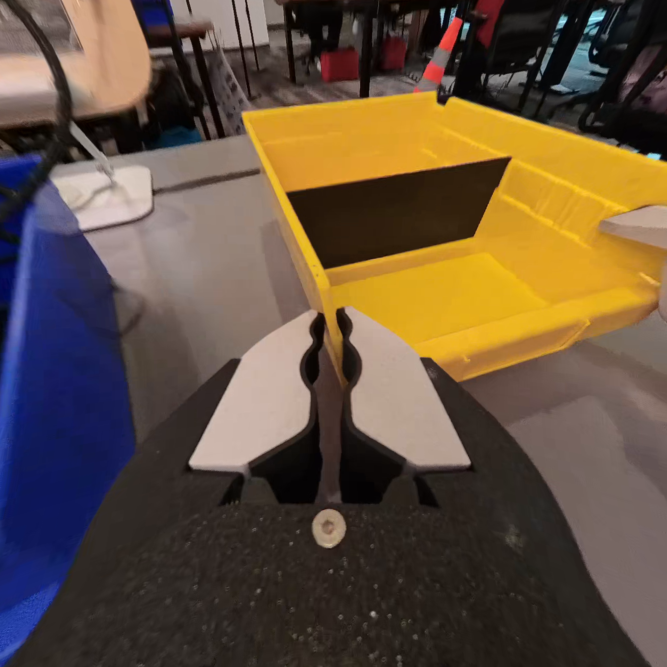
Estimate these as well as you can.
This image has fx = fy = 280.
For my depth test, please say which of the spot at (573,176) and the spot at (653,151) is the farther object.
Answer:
The spot at (653,151).
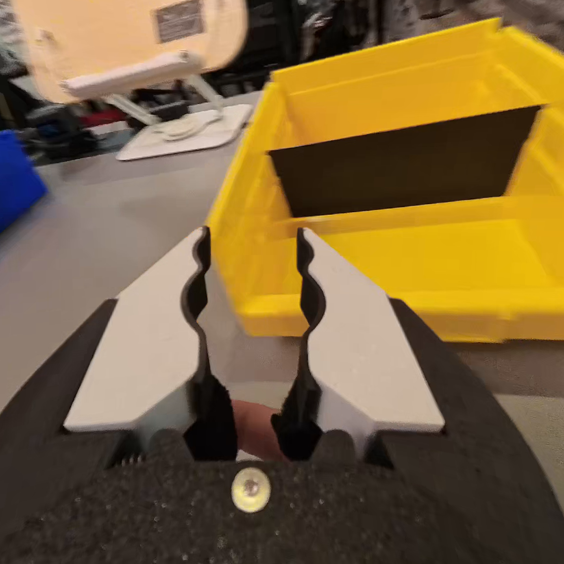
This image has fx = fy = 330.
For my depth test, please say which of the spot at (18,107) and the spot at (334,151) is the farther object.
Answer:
The spot at (18,107).
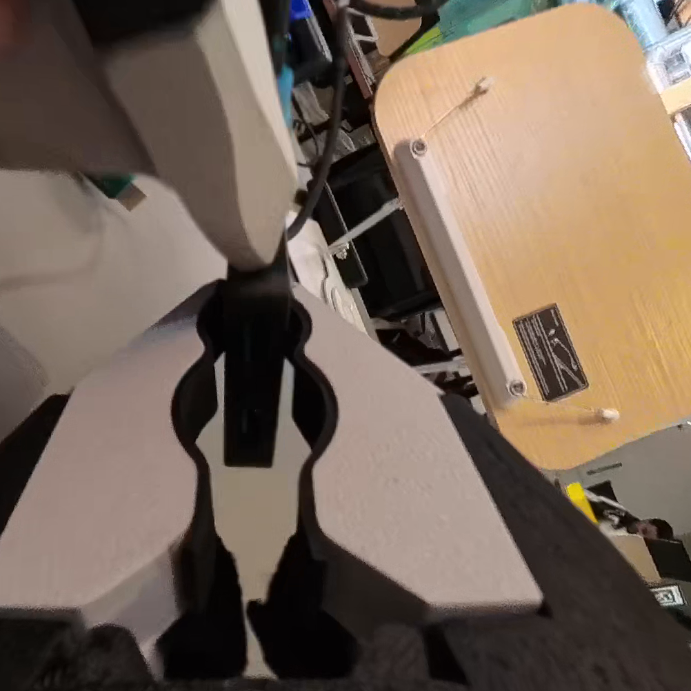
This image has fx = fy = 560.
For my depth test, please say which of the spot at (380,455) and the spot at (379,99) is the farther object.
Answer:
The spot at (379,99).
